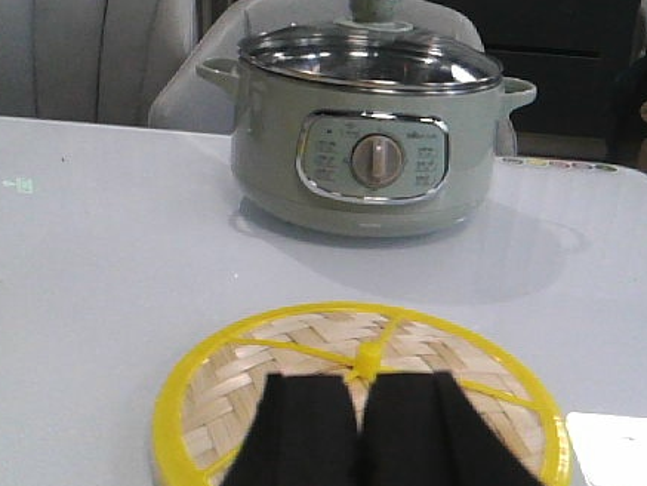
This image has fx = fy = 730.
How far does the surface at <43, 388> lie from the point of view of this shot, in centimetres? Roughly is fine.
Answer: 43cm
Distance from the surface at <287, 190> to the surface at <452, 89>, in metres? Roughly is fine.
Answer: 0.16m
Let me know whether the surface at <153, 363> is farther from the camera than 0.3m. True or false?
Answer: True
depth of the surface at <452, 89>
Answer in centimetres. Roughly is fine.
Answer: 58cm
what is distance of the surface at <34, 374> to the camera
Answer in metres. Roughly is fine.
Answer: 0.44m
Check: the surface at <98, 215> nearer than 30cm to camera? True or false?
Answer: False
